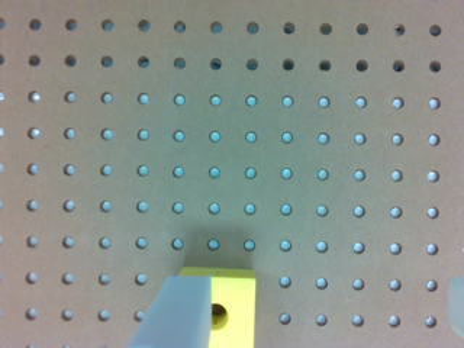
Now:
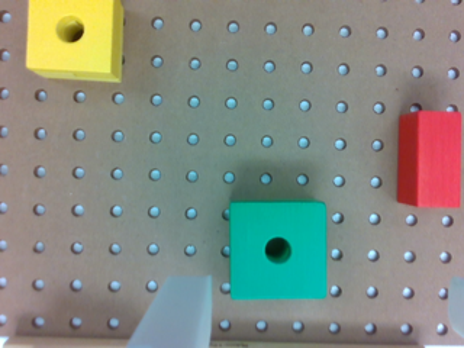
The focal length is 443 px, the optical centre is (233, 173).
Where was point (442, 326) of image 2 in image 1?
out of view
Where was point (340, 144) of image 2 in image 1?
out of view
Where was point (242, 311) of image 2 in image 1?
out of view
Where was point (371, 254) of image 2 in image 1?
out of view
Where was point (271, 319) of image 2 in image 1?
out of view
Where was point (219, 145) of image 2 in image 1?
out of view
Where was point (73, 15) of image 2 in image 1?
[217, 302]
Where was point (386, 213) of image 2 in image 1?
out of view
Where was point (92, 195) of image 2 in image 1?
out of view
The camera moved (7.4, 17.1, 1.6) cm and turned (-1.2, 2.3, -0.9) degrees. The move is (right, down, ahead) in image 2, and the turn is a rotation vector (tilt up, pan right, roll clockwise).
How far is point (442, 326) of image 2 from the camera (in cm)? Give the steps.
Match in image 1: out of view, so can't triangulate
Estimated depth ≈ 31.3 cm
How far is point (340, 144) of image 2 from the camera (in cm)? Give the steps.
Match in image 1: out of view, so can't triangulate
Estimated depth ≈ 30.8 cm
